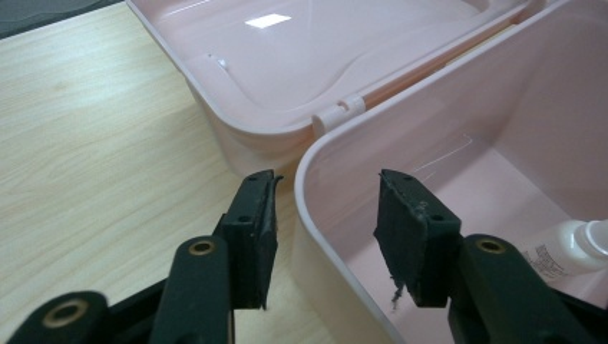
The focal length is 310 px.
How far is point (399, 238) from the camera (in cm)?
8.6
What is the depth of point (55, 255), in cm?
20.5
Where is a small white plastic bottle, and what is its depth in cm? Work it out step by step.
Location: (564, 252)
Edges: (560, 224), (572, 274)
Apparent size = sqrt((572 - 560)**2 + (274 - 224)**2) = 51 px
Physical size ~ 3.0 cm
Distance = focal length * physical size / apparent size = 310 * 3.0 / 51 = 18.2 cm
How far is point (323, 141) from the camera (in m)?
0.11
